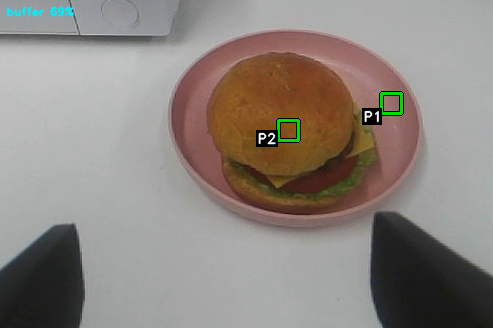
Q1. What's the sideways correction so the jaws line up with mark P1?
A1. Right by 157 mm.

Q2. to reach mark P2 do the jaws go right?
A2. Yes.

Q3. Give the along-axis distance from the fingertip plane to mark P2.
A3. 222 mm.

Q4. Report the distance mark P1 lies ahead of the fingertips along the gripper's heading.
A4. 331 mm.

